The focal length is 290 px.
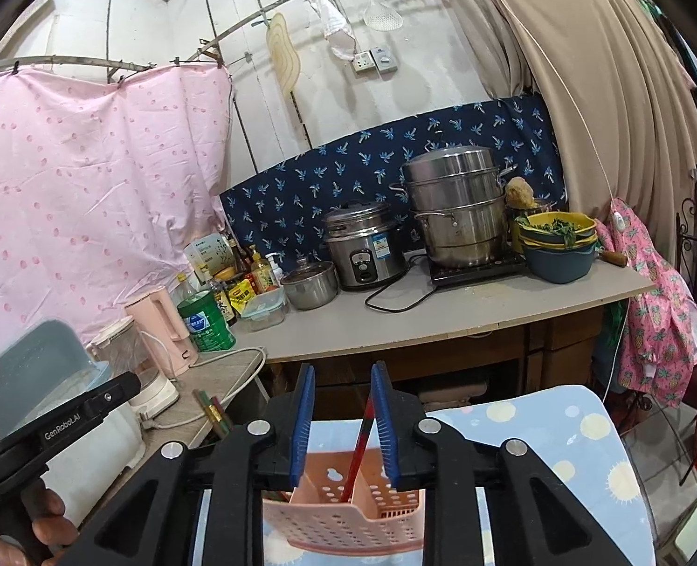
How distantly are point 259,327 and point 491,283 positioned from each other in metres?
0.709

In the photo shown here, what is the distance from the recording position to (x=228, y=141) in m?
1.184

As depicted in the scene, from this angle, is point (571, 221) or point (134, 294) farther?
point (134, 294)

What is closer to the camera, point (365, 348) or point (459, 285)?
point (365, 348)

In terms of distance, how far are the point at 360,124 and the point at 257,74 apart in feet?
1.880

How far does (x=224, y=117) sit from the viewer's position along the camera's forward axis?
43.49 inches

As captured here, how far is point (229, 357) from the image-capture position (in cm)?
70.0

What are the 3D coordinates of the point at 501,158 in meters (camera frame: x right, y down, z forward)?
(0.575, -0.476, 0.910)

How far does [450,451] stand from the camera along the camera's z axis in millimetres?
63

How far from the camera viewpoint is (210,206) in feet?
3.723

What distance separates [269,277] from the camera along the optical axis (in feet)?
3.654

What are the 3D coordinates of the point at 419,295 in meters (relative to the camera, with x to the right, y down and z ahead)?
(0.197, 0.033, 0.786)

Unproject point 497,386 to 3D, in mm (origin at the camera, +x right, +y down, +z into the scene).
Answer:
(588, 396, 972)

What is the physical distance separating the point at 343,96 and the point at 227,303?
969mm

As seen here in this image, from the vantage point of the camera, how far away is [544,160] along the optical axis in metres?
0.792

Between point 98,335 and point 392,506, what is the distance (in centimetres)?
69.3

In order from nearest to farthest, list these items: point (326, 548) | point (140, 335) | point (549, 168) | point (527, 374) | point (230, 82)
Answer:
point (326, 548), point (140, 335), point (527, 374), point (549, 168), point (230, 82)

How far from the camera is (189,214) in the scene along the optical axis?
40.51 inches

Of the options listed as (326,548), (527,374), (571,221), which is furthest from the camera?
(527,374)

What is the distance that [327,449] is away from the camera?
16.35 inches

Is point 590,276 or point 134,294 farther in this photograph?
point 134,294

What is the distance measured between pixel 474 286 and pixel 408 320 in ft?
0.737

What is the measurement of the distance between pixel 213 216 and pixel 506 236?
1.154 m
